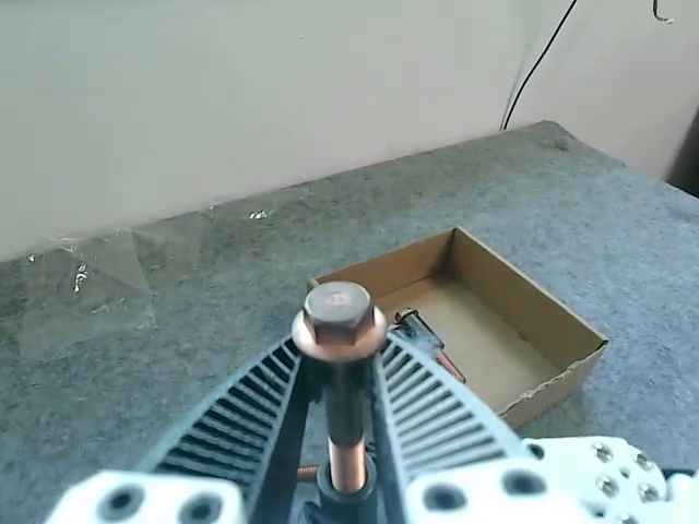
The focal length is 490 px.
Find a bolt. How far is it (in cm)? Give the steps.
Position in the image: (340, 312)
Edges: (304, 311), (371, 311)
Size in pixels = 371 - 304 = 67 px
True size: about 1.6 cm
Depth = focal length * true size / size in pixels = 490 * 1.6 / 67 = 11.7 cm
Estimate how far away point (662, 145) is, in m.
1.003
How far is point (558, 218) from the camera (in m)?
0.538
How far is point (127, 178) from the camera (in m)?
0.458
